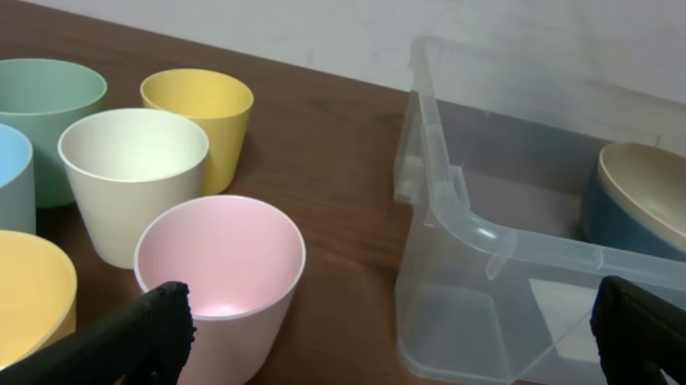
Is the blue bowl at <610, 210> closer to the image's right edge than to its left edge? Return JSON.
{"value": "yes"}
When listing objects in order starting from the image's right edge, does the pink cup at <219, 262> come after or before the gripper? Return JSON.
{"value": "after"}
